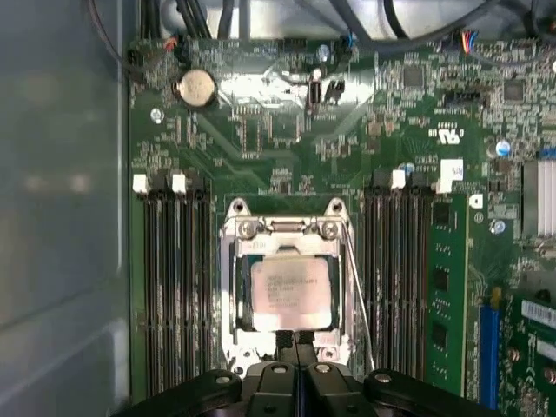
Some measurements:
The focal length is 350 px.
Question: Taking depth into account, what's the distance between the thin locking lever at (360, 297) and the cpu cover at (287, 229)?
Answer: About 57 mm

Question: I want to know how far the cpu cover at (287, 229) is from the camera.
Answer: About 191 mm

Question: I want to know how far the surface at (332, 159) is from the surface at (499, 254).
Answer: About 111 mm

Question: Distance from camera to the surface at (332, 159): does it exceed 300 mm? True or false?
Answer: False

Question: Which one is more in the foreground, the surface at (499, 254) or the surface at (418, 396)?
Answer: The surface at (418, 396)

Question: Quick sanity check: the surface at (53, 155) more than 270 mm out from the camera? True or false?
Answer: False

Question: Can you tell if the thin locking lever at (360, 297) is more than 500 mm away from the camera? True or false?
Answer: False

